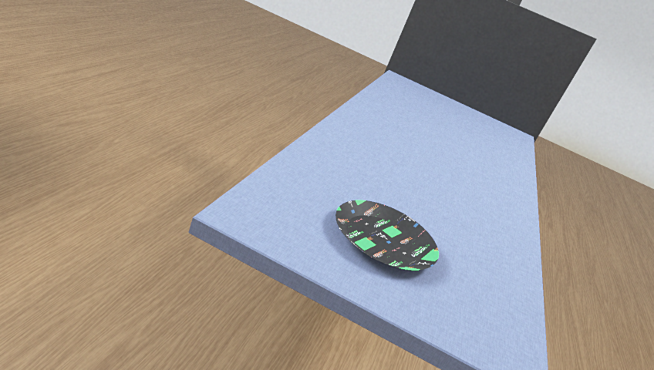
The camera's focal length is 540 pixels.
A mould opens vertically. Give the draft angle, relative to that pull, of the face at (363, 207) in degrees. About 58°
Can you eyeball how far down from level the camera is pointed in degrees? About 27°
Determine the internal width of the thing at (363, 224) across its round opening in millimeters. About 172 millimetres
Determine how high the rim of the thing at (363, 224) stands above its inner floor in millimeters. About 14 millimetres
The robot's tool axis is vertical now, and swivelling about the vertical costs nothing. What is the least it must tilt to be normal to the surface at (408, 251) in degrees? About 0°
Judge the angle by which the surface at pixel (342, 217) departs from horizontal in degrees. About 31°
